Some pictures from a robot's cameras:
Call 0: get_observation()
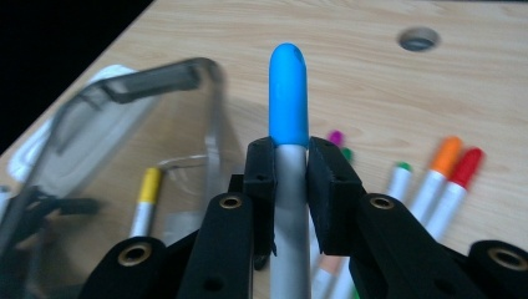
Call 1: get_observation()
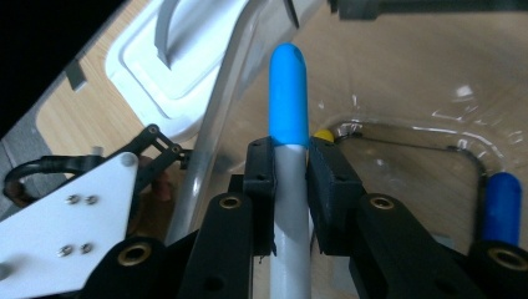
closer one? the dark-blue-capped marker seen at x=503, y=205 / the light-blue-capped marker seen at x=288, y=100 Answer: the light-blue-capped marker
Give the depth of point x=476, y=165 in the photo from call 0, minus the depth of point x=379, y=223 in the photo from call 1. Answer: 18.5 cm
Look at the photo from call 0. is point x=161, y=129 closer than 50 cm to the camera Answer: yes
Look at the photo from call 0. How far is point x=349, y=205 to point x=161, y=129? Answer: 36.3 cm
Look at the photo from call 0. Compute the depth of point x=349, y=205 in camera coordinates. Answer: 7.4 cm
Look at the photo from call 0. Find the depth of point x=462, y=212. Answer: 24.2 cm
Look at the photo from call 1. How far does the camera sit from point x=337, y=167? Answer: 8.2 cm
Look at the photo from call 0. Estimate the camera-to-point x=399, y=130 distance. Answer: 29.8 cm
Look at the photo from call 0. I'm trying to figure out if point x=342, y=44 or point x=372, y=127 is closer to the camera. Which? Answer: point x=372, y=127
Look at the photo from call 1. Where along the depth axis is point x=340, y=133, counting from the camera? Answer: 21.6 cm
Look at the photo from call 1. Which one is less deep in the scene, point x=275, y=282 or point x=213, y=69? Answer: point x=275, y=282
